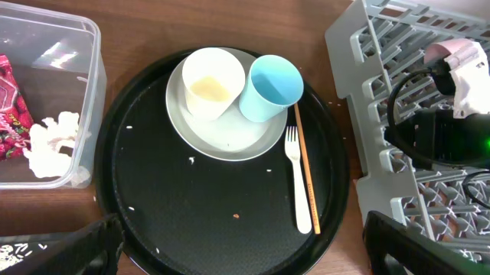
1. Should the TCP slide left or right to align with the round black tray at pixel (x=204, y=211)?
My answer: left.
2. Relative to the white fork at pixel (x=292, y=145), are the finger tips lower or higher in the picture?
The finger tips are lower in the picture.
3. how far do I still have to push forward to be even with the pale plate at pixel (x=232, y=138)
That'd be 10.4 in.
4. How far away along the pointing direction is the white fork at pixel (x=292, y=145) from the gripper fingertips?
The white fork: 11.1 in.
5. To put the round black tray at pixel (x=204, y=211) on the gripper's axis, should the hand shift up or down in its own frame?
Shift down.
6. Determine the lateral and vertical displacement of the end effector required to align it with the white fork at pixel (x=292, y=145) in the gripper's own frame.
It's 2.9 in to the right and 4.5 in down in the gripper's frame.
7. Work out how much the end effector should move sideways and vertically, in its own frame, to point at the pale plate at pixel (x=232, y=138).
To line the gripper up with the pale plate at pixel (x=232, y=138) in its own frame, it should move 0.8 in to the left and 3.7 in down.
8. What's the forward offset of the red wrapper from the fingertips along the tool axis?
8.0 in along the approach axis.
